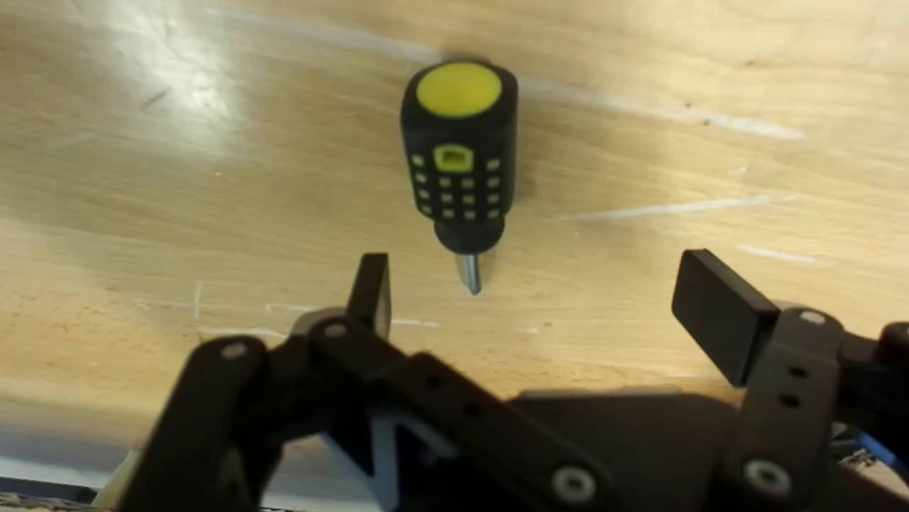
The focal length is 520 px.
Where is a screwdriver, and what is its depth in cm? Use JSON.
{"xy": [459, 105], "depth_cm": 13.5}
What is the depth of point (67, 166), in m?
0.197
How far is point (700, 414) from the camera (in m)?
0.089
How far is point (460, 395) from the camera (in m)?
0.084
